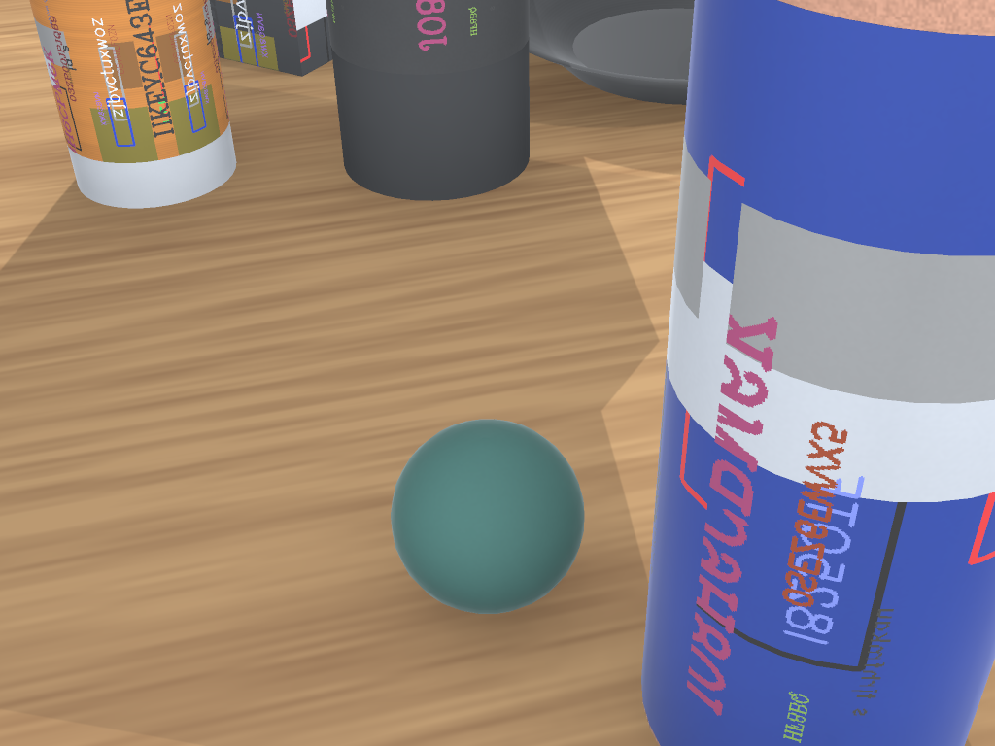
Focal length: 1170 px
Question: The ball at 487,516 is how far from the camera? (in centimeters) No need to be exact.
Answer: Depth: 20 centimetres.

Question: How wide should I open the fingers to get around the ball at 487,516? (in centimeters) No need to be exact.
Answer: Looks like 3 centimetres.

